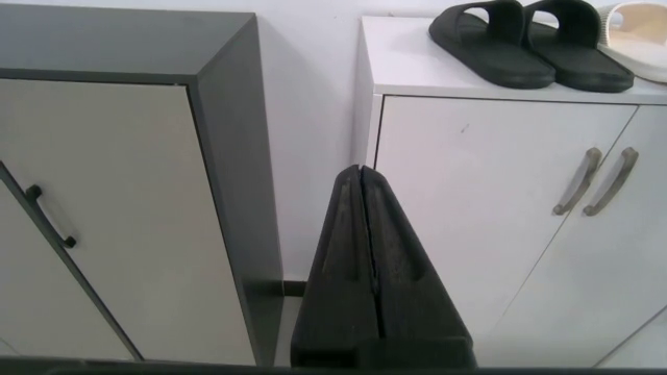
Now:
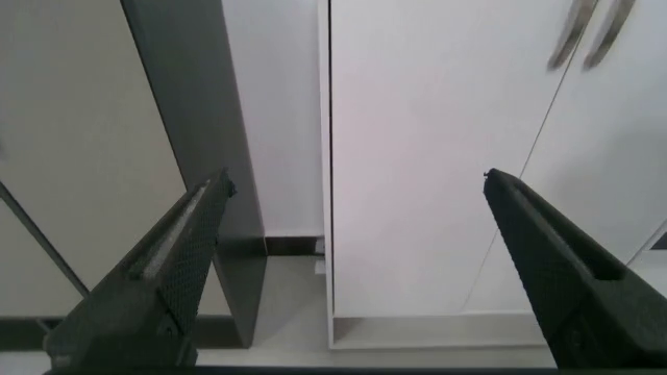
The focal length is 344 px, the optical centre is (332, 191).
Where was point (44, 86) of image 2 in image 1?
[128, 202]
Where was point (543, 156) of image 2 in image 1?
[546, 267]
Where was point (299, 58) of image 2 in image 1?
[330, 141]
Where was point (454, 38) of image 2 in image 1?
[477, 189]
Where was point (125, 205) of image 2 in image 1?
[177, 283]
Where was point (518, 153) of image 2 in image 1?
[524, 263]
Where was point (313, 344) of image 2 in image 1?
out of view
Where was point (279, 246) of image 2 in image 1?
[296, 289]
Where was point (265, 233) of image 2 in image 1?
[283, 277]
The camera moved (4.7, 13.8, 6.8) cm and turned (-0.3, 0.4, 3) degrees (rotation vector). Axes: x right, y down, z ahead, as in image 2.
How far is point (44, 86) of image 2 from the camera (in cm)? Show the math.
Match in image 1: (128, 202)
Lens distortion: small
Corrected for the turn = (128, 202) rotated by (0.3, -0.4, -3) degrees = (126, 211)
Shift in y = 211 - 86 = 125 px
Pixels from centre = 211 - 191 = 20 px
Depth = (focal length · move down - pixels from centre · move ahead) / shift = (344 · 13.8 - 20 · 6.8) / 125 = (4747.2 - 136) / 125 = 4611.2 / 125 = 36.9 cm
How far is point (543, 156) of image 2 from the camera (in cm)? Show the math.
Match in image 1: (546, 267)
Lens distortion: small
Corrected for the turn = (546, 267) rotated by (0.3, -0.4, -3) degrees = (546, 254)
Shift in y = 254 - 156 = 98 px
Pixels from centre = 254 - 191 = 63 px
Depth = (focal length · move down - pixels from centre · move ahead) / shift = (344 · 13.8 - 63 · 6.8) / 98 = (4747.2 - 428.4) / 98 = 4318.8 / 98 = 44.1 cm
